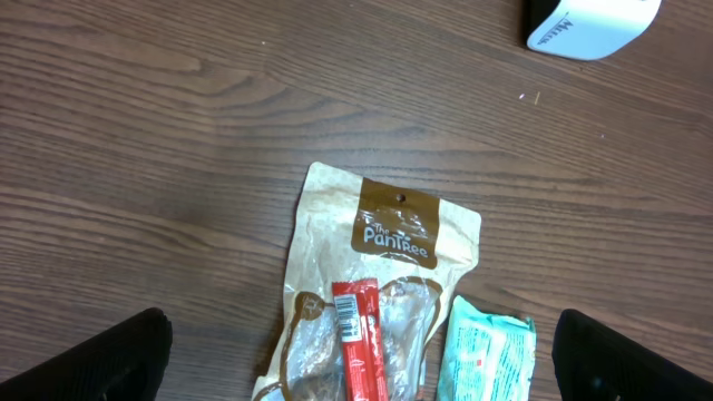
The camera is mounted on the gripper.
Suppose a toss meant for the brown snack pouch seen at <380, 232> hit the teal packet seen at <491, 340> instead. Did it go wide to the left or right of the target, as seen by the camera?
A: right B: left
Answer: A
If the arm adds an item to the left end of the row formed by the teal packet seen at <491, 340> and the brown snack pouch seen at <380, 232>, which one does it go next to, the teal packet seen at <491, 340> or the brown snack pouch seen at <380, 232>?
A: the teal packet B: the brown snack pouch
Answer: B
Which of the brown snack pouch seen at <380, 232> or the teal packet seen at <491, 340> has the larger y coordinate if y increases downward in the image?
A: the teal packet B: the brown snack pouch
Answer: A
